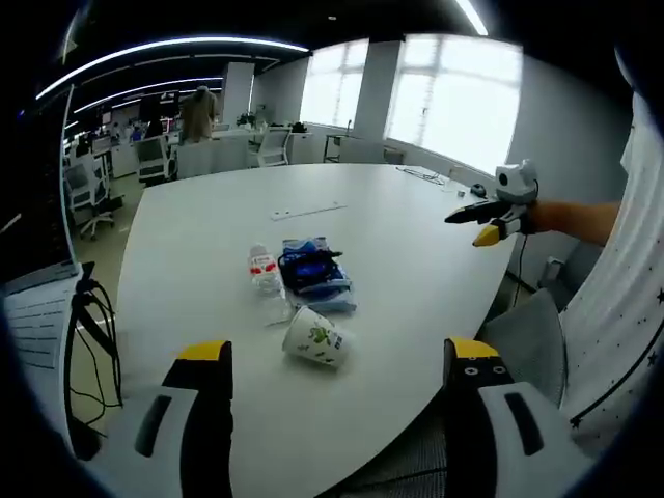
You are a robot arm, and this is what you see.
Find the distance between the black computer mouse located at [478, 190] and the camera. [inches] 59.1 in.
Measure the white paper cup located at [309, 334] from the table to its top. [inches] 2.5 in.
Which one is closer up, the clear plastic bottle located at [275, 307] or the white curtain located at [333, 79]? The clear plastic bottle.
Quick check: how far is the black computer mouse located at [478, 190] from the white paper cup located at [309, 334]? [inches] 71.8 in.
